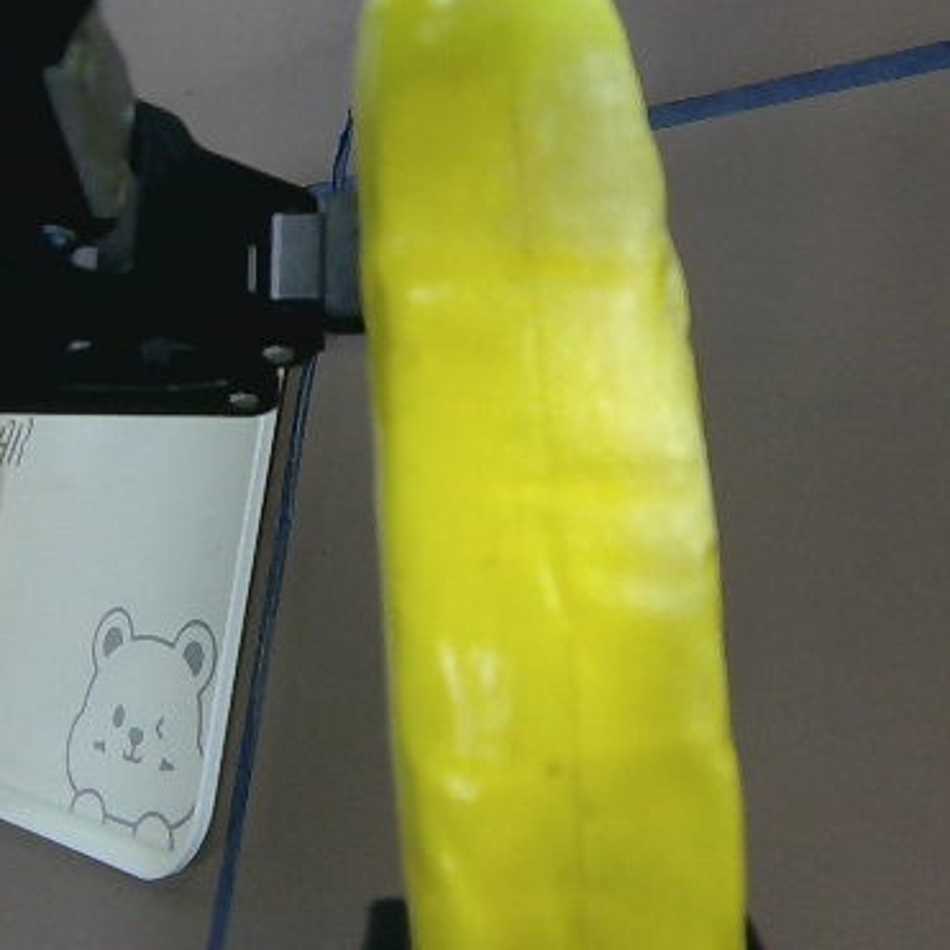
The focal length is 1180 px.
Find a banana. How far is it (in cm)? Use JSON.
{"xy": [567, 777], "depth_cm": 10.6}
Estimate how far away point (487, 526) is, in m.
0.113
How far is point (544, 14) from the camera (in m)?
0.129
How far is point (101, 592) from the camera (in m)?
0.608
